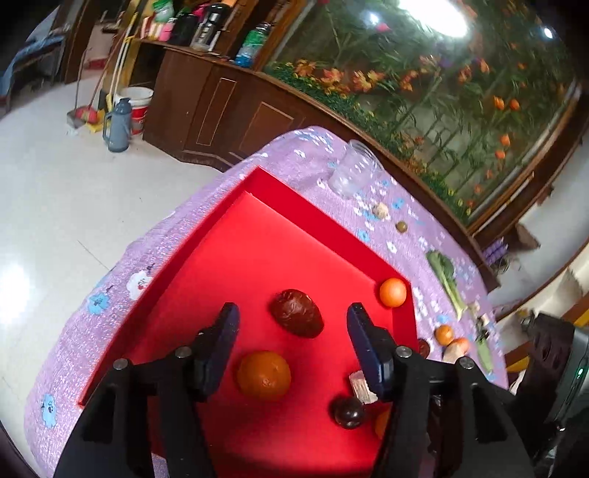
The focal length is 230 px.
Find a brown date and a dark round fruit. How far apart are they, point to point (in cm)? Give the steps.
Brown date: pixel (296, 313), depth ≈ 15.5 cm
Dark round fruit: pixel (348, 412), depth ≈ 12.7 cm
Gap across the image ≈ 8.0 cm
Depth gap = 15.5 - 12.7 = 2.8 cm
Distance = sqrt(gap across the image^2 + depth gap^2) = sqrt(8.0^2 + 2.8^2) = 8.5 cm
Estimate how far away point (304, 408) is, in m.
0.132
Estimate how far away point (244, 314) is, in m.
0.155
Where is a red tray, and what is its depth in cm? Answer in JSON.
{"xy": [258, 235], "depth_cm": 20.6}
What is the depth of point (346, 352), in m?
0.183
